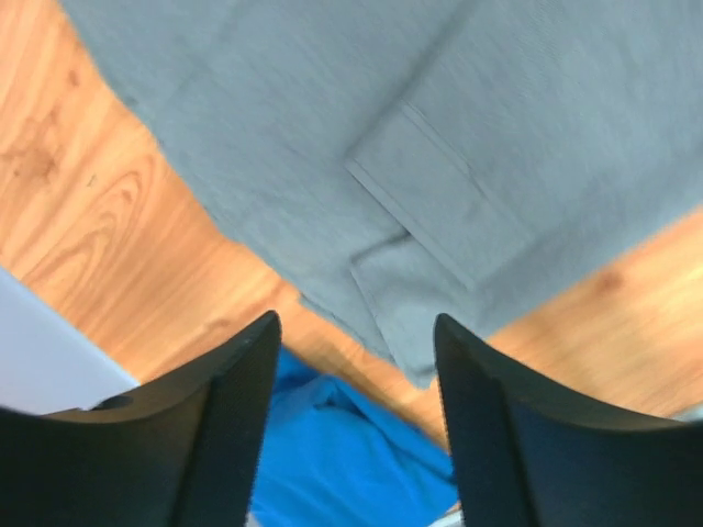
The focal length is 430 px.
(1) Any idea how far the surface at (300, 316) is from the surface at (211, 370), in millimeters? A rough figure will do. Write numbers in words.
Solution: two hundred twenty-two millimetres
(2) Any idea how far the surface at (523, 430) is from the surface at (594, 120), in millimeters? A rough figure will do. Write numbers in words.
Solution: two hundred six millimetres
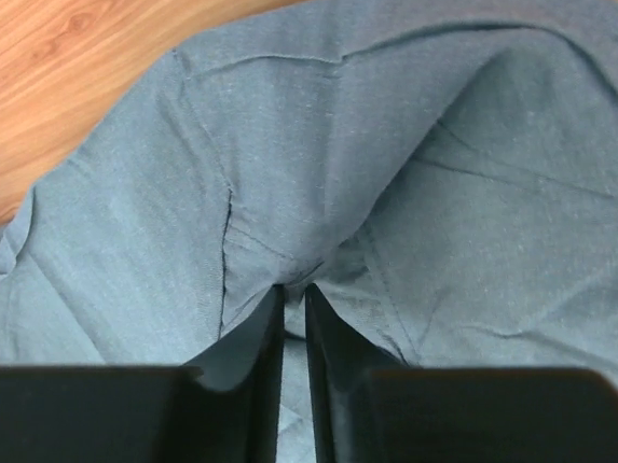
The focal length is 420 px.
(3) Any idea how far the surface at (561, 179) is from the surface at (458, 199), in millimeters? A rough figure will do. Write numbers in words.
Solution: thirty millimetres
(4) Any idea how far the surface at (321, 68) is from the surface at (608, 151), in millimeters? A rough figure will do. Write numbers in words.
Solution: eighty-seven millimetres
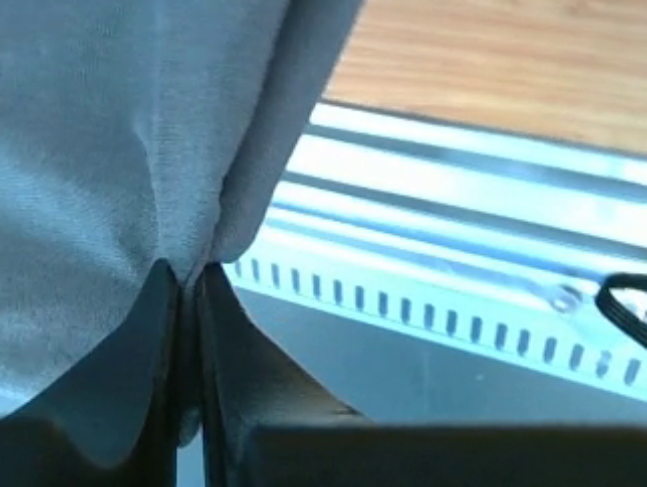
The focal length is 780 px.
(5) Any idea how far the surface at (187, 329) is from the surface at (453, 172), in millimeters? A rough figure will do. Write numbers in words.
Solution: two hundred forty millimetres
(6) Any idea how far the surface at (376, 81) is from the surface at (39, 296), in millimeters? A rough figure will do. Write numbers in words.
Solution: one hundred ninety-two millimetres
